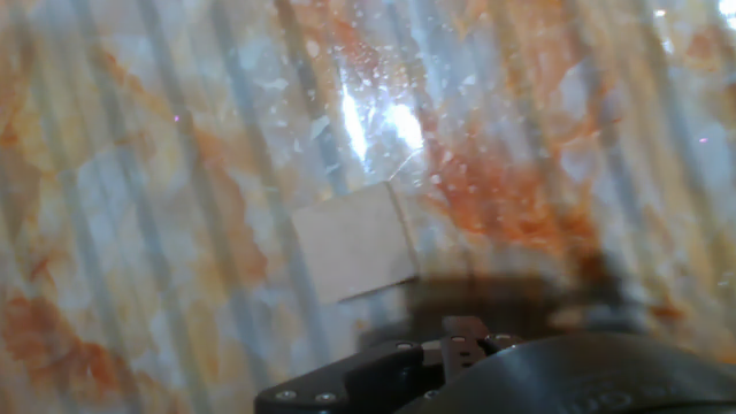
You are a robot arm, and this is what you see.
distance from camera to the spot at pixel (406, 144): 35.2 cm
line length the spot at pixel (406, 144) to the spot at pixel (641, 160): 15.5 cm
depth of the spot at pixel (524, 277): 35.0 cm
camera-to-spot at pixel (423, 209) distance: 35.2 cm
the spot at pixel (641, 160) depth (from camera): 34.6 cm
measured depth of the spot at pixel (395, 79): 35.2 cm
